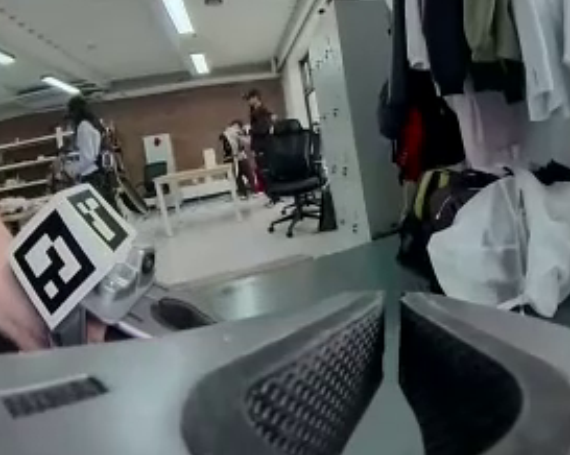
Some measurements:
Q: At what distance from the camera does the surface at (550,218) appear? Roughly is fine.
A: 0.7 m
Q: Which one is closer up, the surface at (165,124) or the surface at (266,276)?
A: the surface at (266,276)
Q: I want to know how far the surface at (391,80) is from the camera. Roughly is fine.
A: 1.2 m
